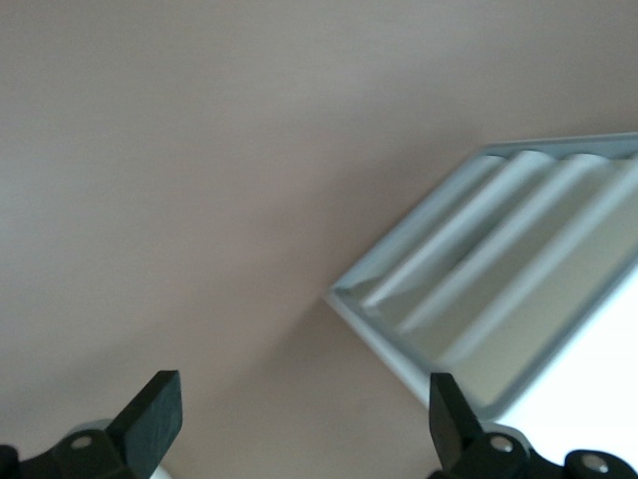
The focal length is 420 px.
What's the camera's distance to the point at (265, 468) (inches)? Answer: ~20.6 in
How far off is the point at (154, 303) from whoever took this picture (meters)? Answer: ~0.451 m
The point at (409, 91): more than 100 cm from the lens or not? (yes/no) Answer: no
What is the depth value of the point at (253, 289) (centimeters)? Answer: ~48.1 cm
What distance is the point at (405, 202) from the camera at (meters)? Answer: ~0.519 m
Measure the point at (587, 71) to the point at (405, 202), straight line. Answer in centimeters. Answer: ~33.0 cm
